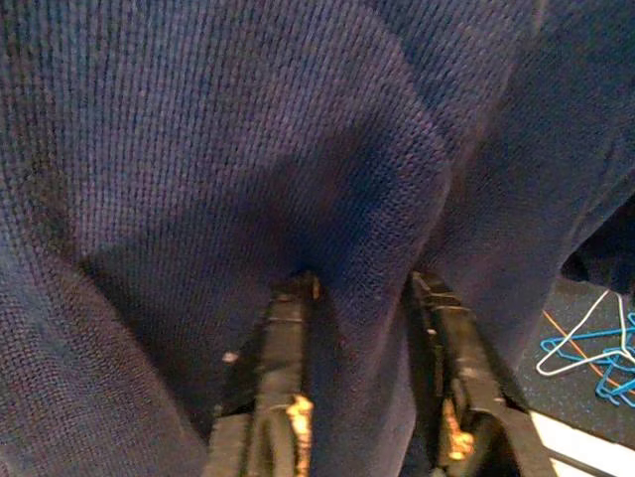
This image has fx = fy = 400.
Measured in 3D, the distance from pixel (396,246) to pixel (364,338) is 0.03m.
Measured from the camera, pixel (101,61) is 0.06m away.
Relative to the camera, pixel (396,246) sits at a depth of 0.09m.
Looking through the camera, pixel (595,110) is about 0.10m away.
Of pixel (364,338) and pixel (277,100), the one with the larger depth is pixel (364,338).
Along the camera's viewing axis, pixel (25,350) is 0.07m out.
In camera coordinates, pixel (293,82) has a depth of 0.07m.
